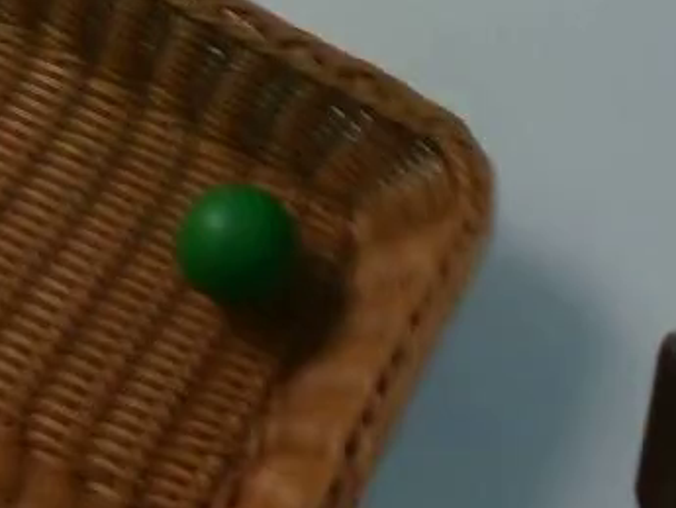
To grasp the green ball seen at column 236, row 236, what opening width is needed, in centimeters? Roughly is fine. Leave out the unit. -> 4
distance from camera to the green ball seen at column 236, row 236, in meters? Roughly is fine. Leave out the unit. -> 0.42
